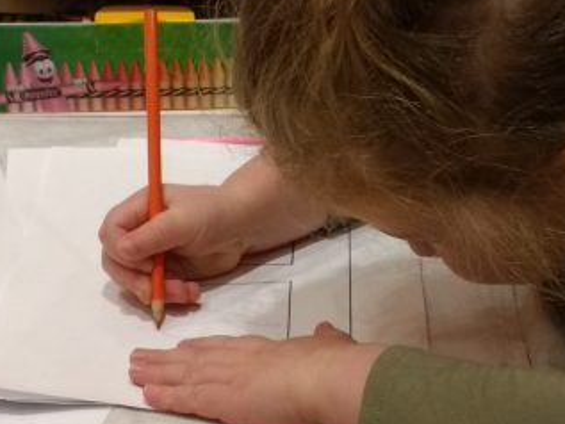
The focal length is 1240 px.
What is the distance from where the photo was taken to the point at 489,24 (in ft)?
1.78

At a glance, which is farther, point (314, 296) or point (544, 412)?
point (314, 296)

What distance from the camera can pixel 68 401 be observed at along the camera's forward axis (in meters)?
0.64

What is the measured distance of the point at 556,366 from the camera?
0.64m

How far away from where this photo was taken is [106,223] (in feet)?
2.43

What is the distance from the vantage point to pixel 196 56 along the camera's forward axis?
2.91 feet

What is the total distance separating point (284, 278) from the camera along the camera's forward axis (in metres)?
0.75

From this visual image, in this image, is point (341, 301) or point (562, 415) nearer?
point (562, 415)

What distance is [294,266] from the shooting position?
768 mm

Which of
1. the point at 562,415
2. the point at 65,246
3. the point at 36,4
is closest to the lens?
the point at 562,415

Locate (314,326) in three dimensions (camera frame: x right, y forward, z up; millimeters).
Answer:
(18, 702, -65)

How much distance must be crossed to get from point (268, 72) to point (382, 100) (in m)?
0.08

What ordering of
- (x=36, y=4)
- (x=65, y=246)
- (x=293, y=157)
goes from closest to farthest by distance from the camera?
(x=293, y=157) → (x=65, y=246) → (x=36, y=4)

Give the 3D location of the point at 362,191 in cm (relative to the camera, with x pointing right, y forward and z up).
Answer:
(4, 62, 1)

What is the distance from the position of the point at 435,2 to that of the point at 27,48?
1.40 feet

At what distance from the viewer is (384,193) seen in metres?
0.61

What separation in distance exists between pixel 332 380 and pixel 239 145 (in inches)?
12.1

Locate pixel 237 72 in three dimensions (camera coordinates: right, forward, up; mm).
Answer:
(-23, 663, 74)

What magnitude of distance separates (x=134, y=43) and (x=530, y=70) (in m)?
0.40

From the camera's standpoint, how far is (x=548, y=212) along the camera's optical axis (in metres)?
0.61

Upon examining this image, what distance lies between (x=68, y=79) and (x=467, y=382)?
452 mm

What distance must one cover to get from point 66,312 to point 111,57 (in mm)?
249

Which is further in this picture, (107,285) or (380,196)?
(107,285)
